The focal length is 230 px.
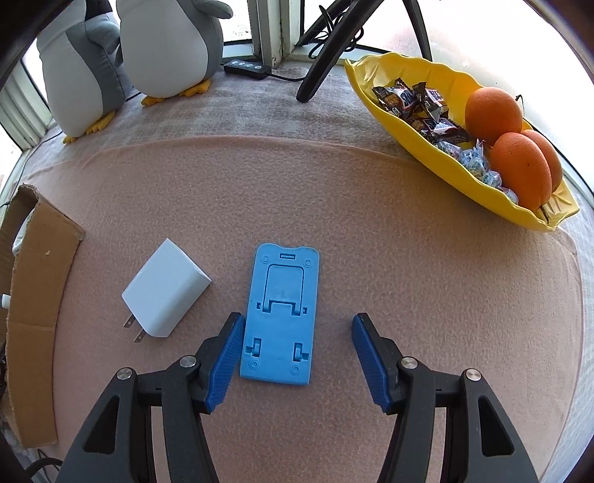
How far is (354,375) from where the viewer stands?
11.3 cm

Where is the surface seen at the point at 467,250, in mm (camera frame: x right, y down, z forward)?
(126, -6, 136)

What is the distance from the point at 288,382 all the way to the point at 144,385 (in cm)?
7.1

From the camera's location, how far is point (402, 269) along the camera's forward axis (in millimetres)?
132

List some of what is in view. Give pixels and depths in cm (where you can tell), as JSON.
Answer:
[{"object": "blue phone stand", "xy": [283, 312], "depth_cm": 11.8}, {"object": "tripod leg", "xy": [327, 55]}, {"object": "white plug charger", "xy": [165, 293], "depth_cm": 10.6}, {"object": "box wall", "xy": [33, 304]}, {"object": "yellow dish", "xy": [438, 148]}]

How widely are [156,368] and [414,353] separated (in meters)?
0.159

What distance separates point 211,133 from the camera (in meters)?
0.174

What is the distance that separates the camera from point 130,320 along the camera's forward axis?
120 millimetres

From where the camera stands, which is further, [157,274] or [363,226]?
[363,226]

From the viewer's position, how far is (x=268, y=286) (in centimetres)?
12.3

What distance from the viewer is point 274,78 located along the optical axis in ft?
0.678

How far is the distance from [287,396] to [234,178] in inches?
5.72

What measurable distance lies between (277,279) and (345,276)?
0.040m

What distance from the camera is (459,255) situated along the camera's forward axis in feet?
0.444

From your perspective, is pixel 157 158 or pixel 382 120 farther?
pixel 157 158

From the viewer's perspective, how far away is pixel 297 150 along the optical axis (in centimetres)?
16.2

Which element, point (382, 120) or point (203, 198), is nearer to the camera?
point (382, 120)

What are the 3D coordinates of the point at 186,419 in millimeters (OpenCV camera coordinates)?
(-32, 46, 48)
